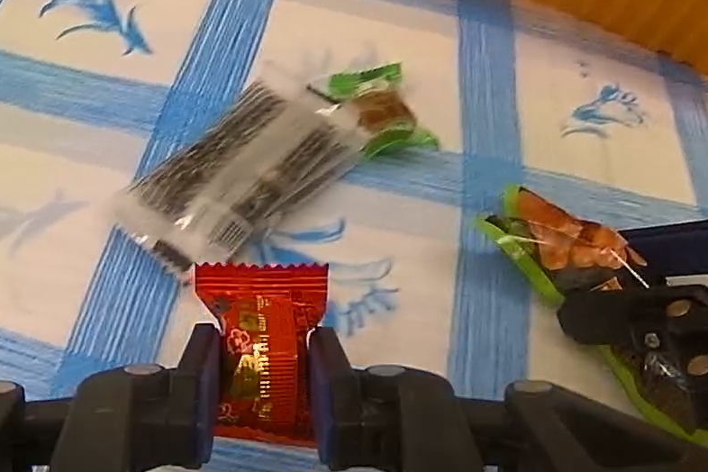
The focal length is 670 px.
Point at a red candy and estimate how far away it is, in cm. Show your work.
Location: (263, 349)
Edge pixels: (259, 441), (261, 266)
Apparent size = sqrt((261 - 259)**2 + (441 - 266)**2) = 175 px
Actual size ~ 4.1 cm
Depth = focal length * actual size / apparent size = 670 * 4.1 / 175 = 15.7 cm
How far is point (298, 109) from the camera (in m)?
0.237
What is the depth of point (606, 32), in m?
0.320
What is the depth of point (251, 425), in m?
0.140
